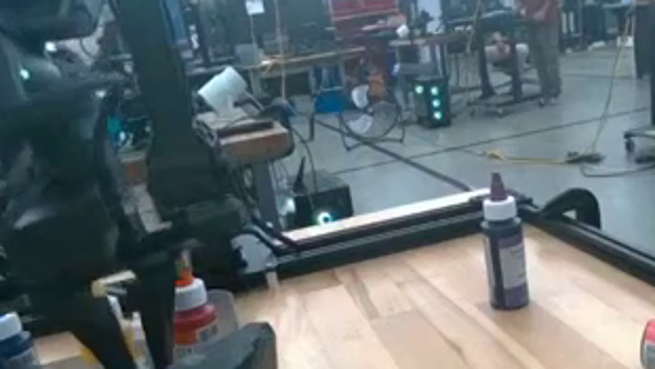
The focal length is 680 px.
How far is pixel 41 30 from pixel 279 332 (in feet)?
1.095

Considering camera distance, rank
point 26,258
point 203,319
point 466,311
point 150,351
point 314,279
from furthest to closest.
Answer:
point 314,279
point 466,311
point 203,319
point 150,351
point 26,258

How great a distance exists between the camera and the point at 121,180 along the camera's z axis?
0.426m

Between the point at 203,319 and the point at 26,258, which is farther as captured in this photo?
the point at 203,319

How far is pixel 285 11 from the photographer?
4.555 m

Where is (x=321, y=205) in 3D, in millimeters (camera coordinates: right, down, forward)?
(-18, 89, 2799)

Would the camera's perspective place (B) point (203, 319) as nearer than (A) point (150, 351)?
No

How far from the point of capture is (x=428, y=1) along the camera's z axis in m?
4.710

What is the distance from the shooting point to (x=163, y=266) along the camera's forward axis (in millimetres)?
431

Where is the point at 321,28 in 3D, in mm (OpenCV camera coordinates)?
(-24, -1012, 4624)

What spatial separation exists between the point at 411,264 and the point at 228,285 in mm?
199

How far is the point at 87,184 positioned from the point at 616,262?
47.5 cm

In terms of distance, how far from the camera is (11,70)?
34.7 centimetres

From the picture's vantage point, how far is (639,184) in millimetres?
3471

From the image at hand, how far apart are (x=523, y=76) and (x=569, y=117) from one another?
602 mm

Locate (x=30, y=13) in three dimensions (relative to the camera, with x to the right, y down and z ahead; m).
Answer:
(-0.160, -0.092, 0.403)

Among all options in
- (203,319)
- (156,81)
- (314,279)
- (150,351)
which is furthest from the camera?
(314,279)

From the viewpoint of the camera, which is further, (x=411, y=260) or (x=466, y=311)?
(x=411, y=260)

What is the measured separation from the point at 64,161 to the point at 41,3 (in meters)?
0.088

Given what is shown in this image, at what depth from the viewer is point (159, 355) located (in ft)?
1.482

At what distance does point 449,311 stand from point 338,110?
407.2 cm

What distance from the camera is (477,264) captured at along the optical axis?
2.282ft

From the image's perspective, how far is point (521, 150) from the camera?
3.934 metres
